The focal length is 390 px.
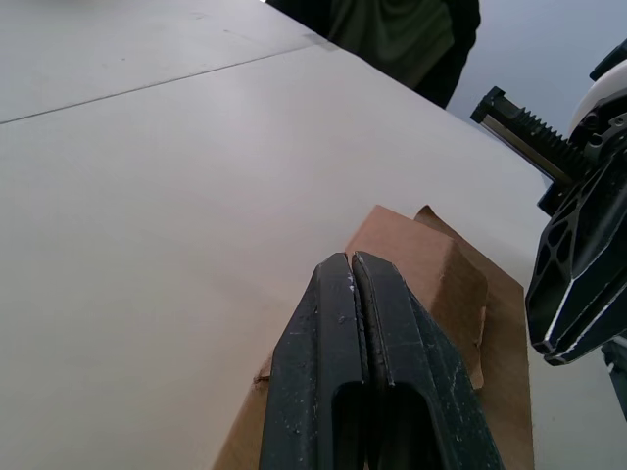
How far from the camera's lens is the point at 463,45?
78.9 centimetres

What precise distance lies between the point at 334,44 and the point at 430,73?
0.717 ft

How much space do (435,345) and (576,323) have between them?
0.148 ft

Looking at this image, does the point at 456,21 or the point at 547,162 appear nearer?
the point at 547,162

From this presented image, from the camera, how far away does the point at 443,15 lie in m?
0.750

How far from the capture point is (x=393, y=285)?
0.074 m

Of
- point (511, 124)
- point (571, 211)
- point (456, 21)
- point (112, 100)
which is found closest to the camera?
point (571, 211)

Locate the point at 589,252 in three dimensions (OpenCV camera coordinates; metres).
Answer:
(0.064, 0.005, 0.089)

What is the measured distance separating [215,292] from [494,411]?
0.115 m

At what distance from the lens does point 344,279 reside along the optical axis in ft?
0.255

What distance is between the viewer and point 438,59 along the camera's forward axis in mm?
787

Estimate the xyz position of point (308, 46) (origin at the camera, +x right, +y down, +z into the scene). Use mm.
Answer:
(-11, -310, 640)

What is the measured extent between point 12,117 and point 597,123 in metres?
0.283

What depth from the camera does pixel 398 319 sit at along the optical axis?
66 millimetres

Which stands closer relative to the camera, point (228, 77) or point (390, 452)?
point (390, 452)

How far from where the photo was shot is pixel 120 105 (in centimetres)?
26.2

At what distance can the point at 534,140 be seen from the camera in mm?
150

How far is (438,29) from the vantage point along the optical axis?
0.760m

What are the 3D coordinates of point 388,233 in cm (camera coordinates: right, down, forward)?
(2.7, 0.0, 14.0)

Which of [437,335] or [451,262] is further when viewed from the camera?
[451,262]

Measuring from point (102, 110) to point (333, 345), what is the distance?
0.255 meters

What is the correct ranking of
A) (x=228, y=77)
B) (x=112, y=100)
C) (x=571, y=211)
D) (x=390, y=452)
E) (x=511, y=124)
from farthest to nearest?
(x=228, y=77) → (x=112, y=100) → (x=511, y=124) → (x=571, y=211) → (x=390, y=452)

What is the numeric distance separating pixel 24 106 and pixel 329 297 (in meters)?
0.246
